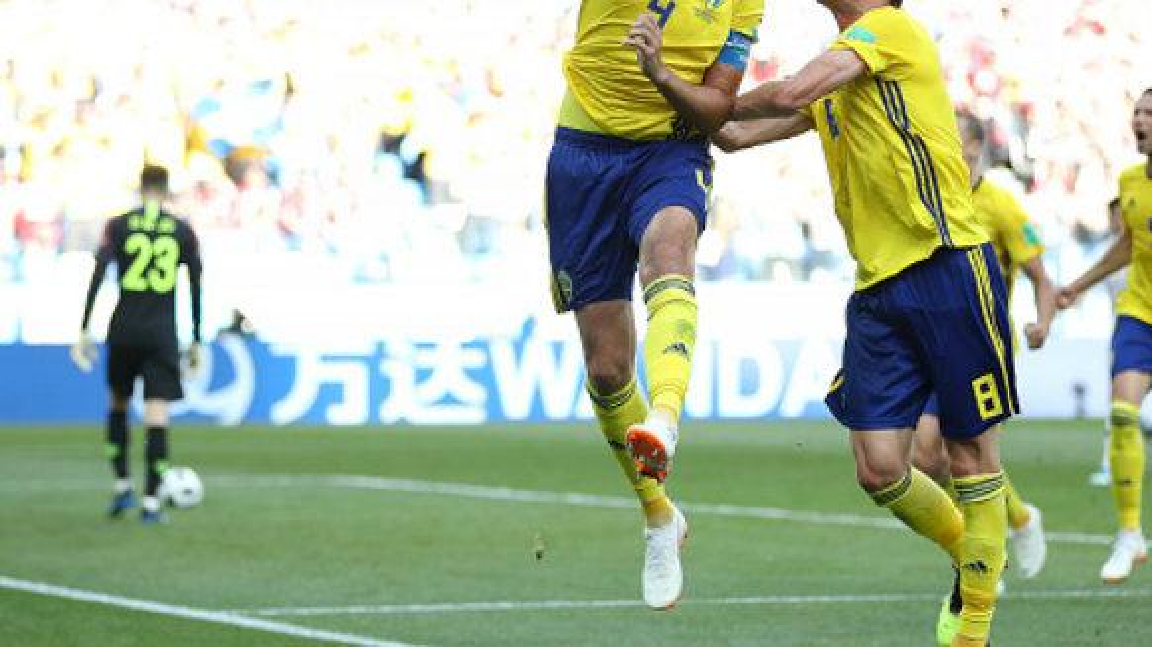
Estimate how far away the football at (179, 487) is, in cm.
2926.6
